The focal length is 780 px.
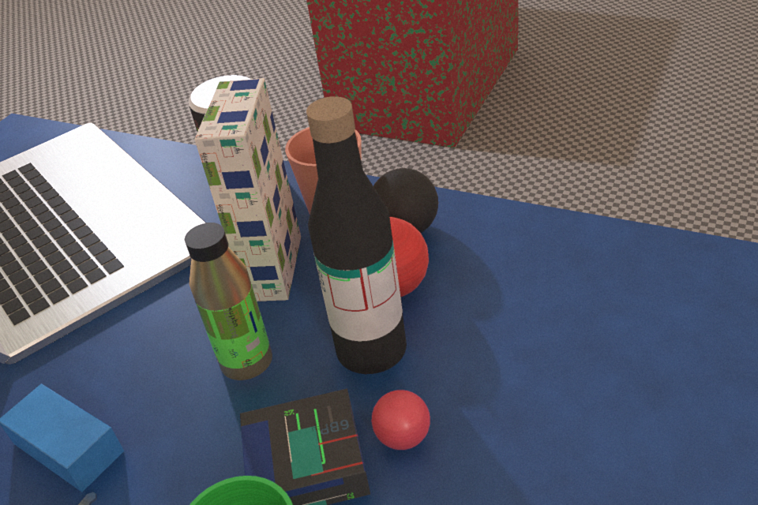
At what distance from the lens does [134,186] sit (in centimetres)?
86.2

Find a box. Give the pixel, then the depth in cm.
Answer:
[250,185], 62.9 cm

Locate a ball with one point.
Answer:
(409, 196)

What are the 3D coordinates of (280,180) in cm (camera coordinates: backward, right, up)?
(-70.7, -8.9, 6.5)

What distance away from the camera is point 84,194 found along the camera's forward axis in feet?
2.83

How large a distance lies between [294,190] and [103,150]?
25.8cm

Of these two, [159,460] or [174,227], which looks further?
[174,227]

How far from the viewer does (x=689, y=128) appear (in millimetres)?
2033

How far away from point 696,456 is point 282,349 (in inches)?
13.13

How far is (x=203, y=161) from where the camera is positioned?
616 millimetres

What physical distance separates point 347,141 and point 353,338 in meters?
0.17

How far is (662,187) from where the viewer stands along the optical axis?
1.86 meters

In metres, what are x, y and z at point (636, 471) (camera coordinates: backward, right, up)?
(-0.543, 0.179, -0.152)

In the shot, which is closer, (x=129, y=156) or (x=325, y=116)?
(x=325, y=116)

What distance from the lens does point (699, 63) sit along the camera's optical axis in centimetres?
227.3

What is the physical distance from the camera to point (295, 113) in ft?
7.61

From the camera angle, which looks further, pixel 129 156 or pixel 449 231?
pixel 129 156

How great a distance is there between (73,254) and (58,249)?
0.070 ft

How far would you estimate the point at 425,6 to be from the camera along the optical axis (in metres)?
1.85
